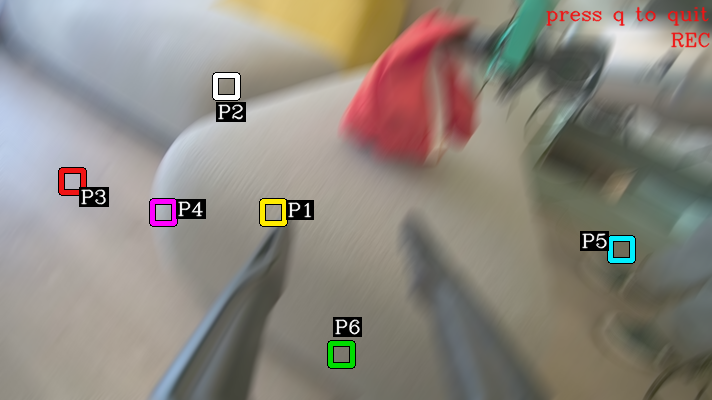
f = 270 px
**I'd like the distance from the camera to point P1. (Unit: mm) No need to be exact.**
305mm

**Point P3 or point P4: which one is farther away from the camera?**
point P3

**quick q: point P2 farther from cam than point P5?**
no

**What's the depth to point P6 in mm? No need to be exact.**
325mm

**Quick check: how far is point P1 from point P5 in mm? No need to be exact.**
1561mm

